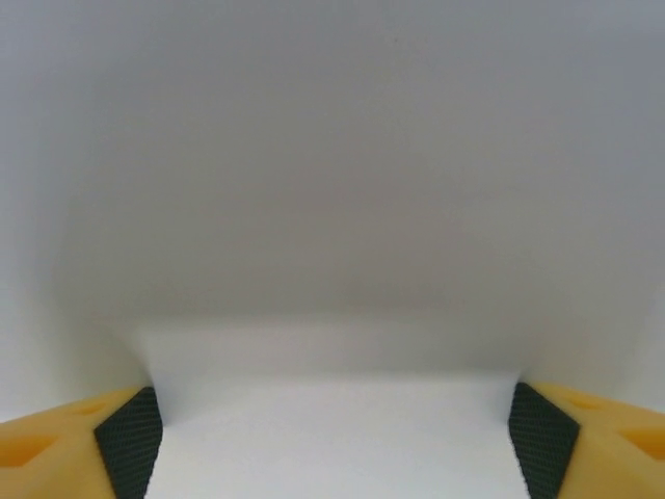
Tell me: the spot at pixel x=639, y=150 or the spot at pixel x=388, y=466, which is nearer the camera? the spot at pixel x=639, y=150
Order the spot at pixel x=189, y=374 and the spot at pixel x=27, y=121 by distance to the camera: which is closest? the spot at pixel x=27, y=121
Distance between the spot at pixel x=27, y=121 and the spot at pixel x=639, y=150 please 10.2 cm
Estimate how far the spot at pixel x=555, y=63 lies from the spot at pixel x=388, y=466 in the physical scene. 9.1 cm
